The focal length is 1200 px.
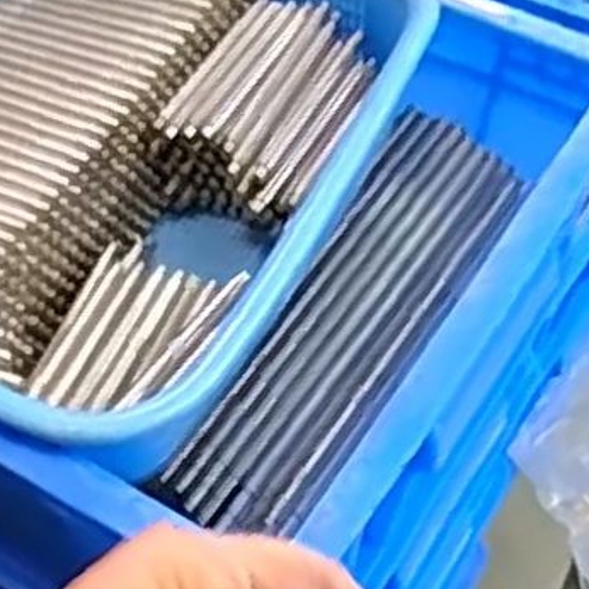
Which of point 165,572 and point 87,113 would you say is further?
point 87,113

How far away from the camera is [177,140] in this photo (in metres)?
0.512

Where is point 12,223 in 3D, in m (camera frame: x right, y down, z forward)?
(-0.106, -0.027, 0.449)

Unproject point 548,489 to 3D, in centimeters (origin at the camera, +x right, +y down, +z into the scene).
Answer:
(18.4, 14.1, 87.6)

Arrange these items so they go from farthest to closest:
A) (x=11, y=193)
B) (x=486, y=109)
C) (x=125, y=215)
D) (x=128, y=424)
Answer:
(x=486, y=109) > (x=125, y=215) > (x=11, y=193) > (x=128, y=424)

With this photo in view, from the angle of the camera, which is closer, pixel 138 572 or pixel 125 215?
pixel 138 572

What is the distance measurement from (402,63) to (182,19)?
10.8 cm

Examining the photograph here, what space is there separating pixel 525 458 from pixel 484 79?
387 mm

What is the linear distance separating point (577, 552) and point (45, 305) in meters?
0.539

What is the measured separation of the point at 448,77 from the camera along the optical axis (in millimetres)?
558

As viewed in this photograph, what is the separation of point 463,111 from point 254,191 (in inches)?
4.83

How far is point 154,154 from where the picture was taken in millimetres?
521

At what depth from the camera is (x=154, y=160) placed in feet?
1.719

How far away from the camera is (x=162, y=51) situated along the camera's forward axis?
52.6 centimetres

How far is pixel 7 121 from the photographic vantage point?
0.484 meters

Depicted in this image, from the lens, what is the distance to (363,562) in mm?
467

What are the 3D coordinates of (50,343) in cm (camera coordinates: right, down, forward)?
(-9.5, 1.9, 46.2)

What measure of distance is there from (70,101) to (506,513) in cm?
55.9

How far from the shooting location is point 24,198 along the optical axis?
0.455 meters

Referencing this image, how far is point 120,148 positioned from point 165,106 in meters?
0.032

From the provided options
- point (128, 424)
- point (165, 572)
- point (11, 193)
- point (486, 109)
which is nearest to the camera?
point (165, 572)

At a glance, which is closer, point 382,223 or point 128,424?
point 128,424

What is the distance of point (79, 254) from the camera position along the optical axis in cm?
48.6
